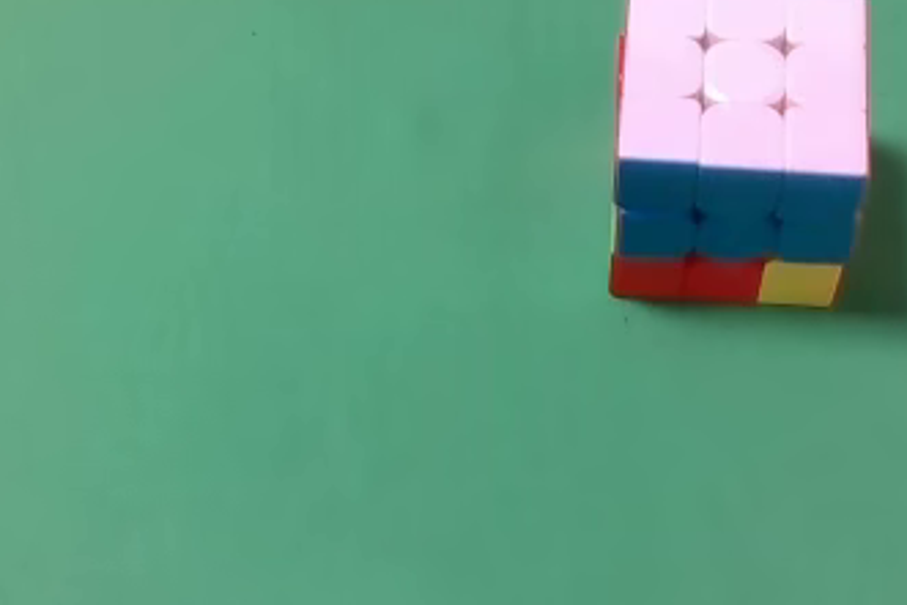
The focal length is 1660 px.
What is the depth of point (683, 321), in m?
0.41
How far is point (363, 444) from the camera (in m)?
0.39
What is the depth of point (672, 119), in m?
0.38
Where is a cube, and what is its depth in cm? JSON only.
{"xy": [741, 78], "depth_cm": 38.1}
